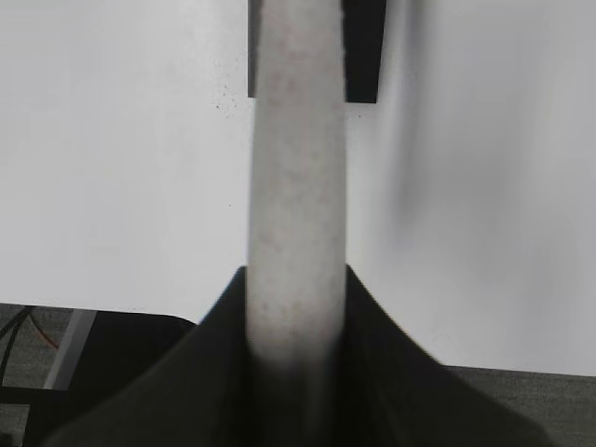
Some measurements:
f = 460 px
Can you measure the point at 297,187 to the point at 238,321, in millimetres?
30
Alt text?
A blurry, long pale object close to the camera above a white surface.
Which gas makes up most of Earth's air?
nitrogen
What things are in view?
long pale object, black gripper, black rectangular item, white surface, floor
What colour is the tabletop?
white
Are the camera and the point at 297,187 separated by more than 37 mm? Yes or no?
Yes.
